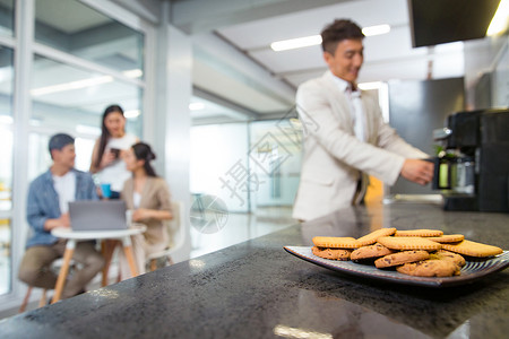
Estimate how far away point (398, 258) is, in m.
0.357
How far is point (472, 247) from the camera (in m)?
0.425
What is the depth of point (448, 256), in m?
0.385
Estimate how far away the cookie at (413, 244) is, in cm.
36.6
